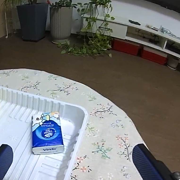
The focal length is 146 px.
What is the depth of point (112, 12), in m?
1.506
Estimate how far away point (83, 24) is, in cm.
144.1
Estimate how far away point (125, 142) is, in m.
0.259
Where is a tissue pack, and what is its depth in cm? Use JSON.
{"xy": [46, 133], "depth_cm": 23.4}
